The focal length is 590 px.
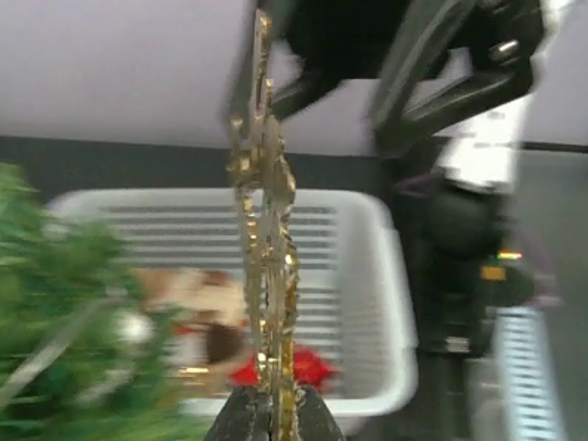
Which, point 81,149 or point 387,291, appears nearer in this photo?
point 387,291

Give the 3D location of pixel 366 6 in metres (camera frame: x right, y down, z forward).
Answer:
(0.030, -0.089, 0.243)

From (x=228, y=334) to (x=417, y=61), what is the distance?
441mm

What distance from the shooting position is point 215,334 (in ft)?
1.899

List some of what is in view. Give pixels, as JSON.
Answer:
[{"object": "glittery gold garland strand", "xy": [268, 225]}]

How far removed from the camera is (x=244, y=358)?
576 millimetres

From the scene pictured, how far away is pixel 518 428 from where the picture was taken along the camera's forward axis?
0.533 metres

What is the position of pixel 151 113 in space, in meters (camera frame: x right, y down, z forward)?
(-0.232, -0.173, 0.939)

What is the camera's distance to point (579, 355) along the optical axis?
1.958ft

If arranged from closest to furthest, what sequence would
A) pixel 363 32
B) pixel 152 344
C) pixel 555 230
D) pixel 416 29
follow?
pixel 416 29
pixel 363 32
pixel 152 344
pixel 555 230

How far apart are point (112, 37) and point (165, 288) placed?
1.428ft

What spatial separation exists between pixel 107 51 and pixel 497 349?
68.2cm

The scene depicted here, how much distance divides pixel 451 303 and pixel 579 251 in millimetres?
199

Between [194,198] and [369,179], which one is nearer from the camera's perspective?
[194,198]

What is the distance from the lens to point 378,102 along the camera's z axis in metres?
0.184

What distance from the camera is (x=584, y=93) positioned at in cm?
80.8

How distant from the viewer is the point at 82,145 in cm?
89.2

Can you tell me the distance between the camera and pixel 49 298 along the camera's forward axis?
23.8 centimetres
